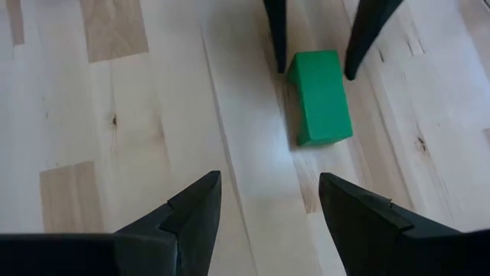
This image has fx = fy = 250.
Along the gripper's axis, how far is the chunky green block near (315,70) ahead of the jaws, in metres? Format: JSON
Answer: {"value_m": 0.074}
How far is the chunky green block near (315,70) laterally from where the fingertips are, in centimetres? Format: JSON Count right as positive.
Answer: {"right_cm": 3.3}
